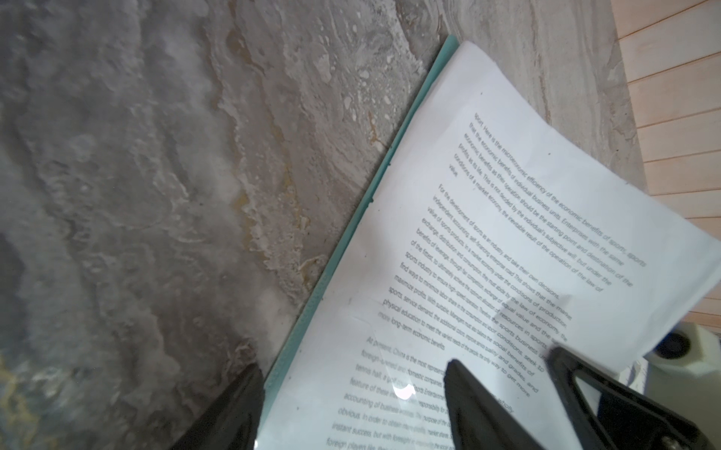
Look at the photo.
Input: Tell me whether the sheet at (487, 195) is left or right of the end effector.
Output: Right.
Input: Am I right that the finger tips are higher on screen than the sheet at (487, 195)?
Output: No.
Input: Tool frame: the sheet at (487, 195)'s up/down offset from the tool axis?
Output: 3.5 cm up.
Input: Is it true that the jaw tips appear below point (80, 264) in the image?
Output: Yes.
